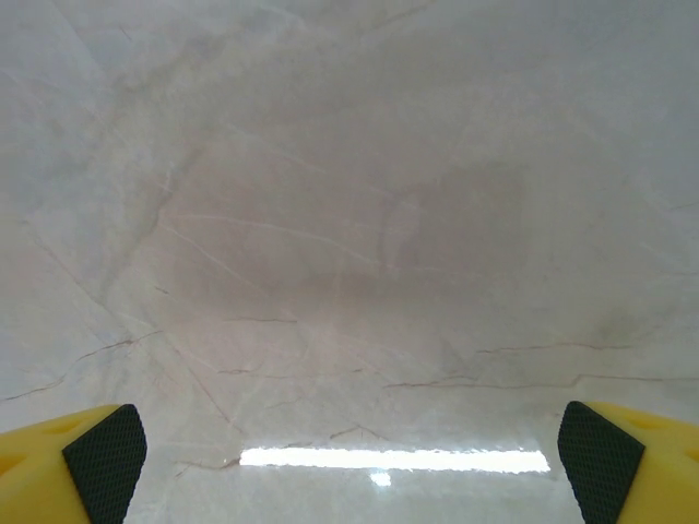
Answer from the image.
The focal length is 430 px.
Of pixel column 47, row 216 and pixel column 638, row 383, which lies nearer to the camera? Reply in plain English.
For pixel column 47, row 216 versus pixel column 638, row 383, closer to the camera is pixel column 638, row 383.

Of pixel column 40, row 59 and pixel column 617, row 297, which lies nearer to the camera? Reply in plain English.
For pixel column 40, row 59 versus pixel column 617, row 297, closer to the camera is pixel column 617, row 297.

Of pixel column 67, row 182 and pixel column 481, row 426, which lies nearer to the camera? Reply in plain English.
For pixel column 67, row 182 versus pixel column 481, row 426, closer to the camera is pixel column 481, row 426.

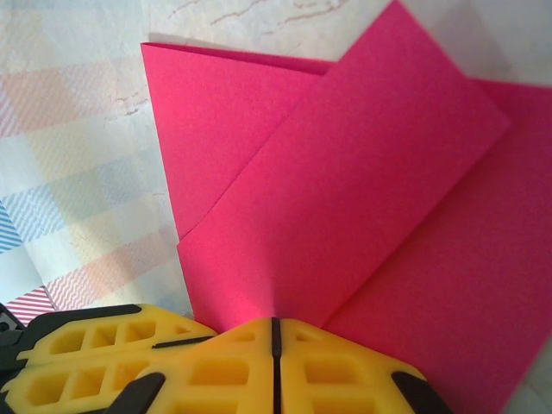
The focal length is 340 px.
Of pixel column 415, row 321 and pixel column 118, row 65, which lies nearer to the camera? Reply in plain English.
For pixel column 415, row 321 versus pixel column 118, row 65, closer to the camera is pixel column 415, row 321.

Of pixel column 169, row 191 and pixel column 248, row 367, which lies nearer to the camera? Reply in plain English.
For pixel column 169, row 191 versus pixel column 248, row 367, closer to the camera is pixel column 248, row 367.

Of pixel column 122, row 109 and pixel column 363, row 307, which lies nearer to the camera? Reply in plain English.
For pixel column 122, row 109 versus pixel column 363, row 307, closer to the camera is pixel column 363, row 307.

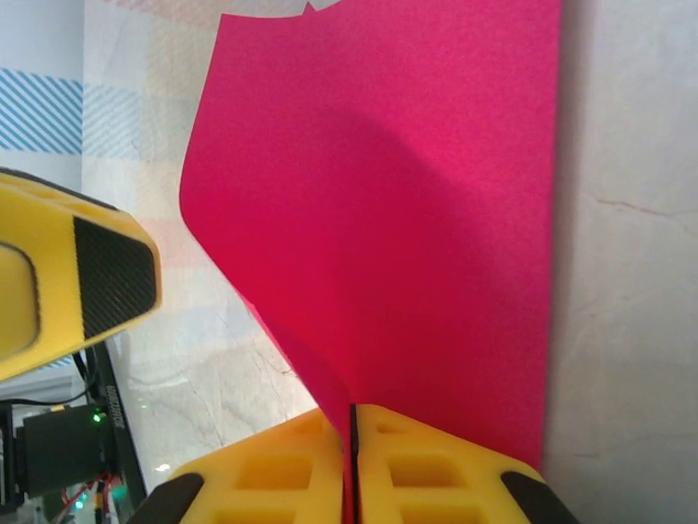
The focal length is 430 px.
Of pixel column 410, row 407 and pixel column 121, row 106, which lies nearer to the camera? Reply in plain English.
For pixel column 410, row 407 versus pixel column 121, row 106, closer to the camera is pixel column 410, row 407.

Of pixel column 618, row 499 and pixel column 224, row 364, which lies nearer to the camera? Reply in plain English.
For pixel column 618, row 499 versus pixel column 224, row 364, closer to the camera is pixel column 618, row 499.

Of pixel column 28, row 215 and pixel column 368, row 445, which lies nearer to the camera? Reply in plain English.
For pixel column 28, row 215 versus pixel column 368, row 445, closer to the camera is pixel column 368, row 445.

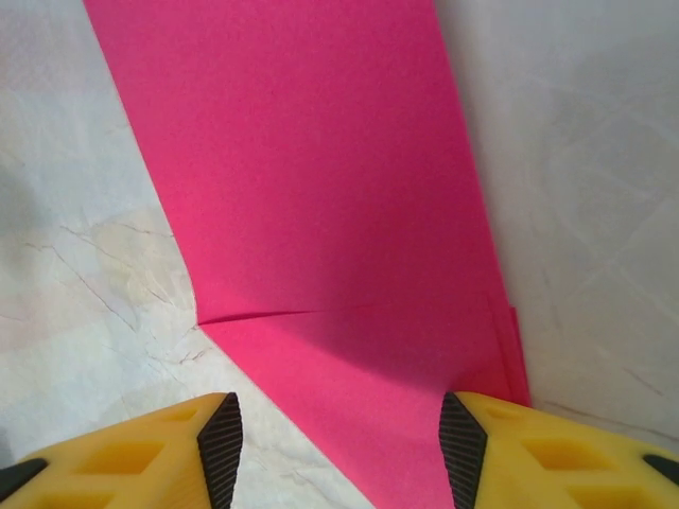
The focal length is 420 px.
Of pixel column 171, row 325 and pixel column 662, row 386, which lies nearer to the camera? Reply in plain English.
For pixel column 171, row 325 versus pixel column 662, row 386, closer to the camera is pixel column 662, row 386.

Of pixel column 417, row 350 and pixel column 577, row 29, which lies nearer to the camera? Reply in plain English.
For pixel column 417, row 350 versus pixel column 577, row 29, closer to the camera is pixel column 577, row 29.

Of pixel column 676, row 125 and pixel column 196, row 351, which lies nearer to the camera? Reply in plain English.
For pixel column 676, row 125 versus pixel column 196, row 351, closer to the camera is pixel column 676, row 125.

